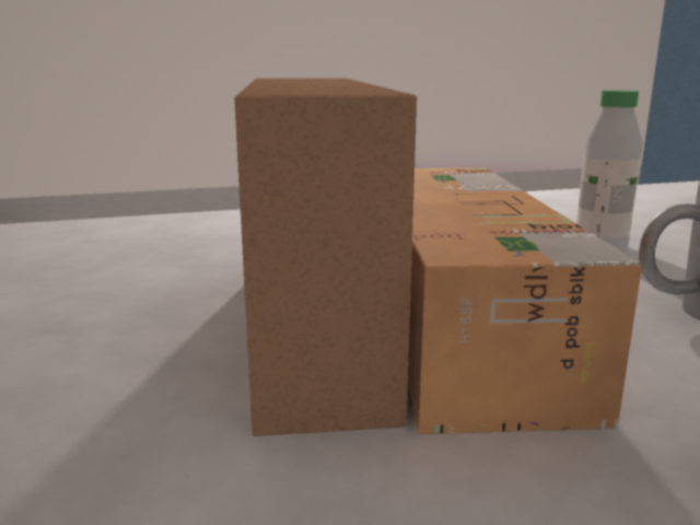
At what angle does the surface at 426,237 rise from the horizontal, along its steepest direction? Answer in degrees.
Around 0 degrees
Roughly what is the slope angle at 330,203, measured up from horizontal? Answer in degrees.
Around 90 degrees
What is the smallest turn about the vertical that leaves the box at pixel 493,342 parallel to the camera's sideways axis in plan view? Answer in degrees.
Around 87 degrees
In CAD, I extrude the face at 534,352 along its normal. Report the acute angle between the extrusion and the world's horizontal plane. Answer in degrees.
Around 0 degrees
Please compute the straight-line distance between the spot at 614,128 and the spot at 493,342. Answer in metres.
Around 0.342 m
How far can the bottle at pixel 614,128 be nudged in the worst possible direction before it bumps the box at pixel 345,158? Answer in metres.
Around 0.219 m
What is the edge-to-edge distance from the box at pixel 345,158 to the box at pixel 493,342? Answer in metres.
Around 0.005 m
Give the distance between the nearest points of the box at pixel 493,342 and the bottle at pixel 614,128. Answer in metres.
Around 0.110 m
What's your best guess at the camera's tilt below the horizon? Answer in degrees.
Around 18 degrees
